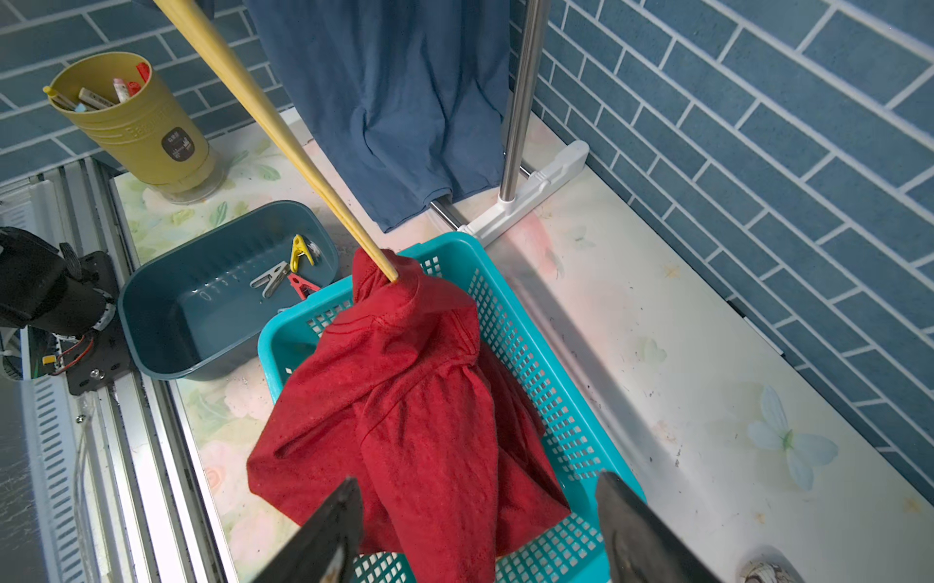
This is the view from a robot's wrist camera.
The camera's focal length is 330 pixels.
pointing at the laundry basket near column 565, row 555: required horizontal and vertical move
a) right: 3.4 in, up: 9.8 in
b) right: 3.4 in, down: 9.8 in
c) left: 3.4 in, up: 9.8 in
d) left: 3.4 in, down: 9.8 in

b

find the forward offset of the laundry basket near column 565, row 555 from the fingertips along the gripper's axis
a) 14.6 in
b) 8.1 in
c) 4.5 in

c

